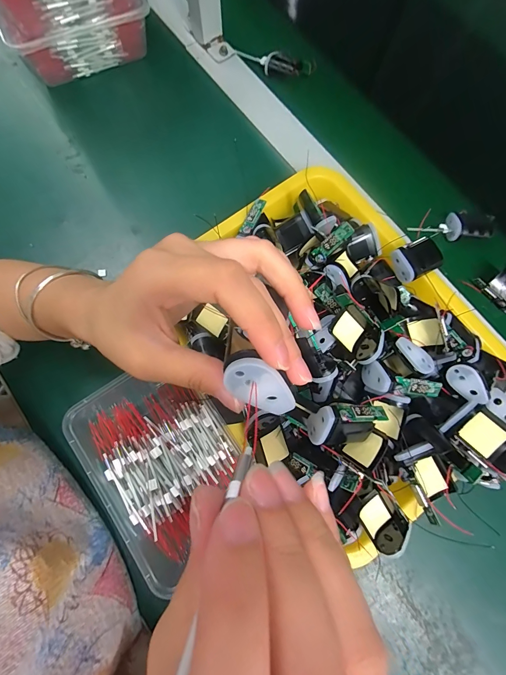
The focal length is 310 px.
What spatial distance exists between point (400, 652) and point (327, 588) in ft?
1.02

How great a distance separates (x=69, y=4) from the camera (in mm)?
339

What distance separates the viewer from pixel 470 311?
0.32m

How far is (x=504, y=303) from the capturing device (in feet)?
1.15

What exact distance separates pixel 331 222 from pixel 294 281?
0.652 feet

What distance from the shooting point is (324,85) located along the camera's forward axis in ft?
1.41

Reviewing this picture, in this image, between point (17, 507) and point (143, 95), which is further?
point (143, 95)

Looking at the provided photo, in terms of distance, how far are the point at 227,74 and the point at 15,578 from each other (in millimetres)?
552

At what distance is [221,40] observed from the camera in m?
0.42

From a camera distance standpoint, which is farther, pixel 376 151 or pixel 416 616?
pixel 376 151

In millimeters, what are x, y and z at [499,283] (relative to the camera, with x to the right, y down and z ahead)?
(274, -61, 349)

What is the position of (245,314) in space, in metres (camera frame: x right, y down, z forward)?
(-0.003, -0.008, 0.112)

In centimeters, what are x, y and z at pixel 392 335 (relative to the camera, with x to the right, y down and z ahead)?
(12.5, -0.2, 28.0)

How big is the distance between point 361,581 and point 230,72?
0.60 meters

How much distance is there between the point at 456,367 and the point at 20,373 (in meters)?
0.39

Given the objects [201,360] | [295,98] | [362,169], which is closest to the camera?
[201,360]

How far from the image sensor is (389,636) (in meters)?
0.28

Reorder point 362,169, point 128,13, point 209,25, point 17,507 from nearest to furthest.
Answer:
point 17,507 < point 128,13 < point 209,25 < point 362,169

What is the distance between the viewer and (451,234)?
37.0cm

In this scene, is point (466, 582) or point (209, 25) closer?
point (466, 582)

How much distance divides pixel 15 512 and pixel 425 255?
405 mm

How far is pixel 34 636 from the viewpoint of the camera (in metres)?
0.17

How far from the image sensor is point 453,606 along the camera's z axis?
0.29 metres
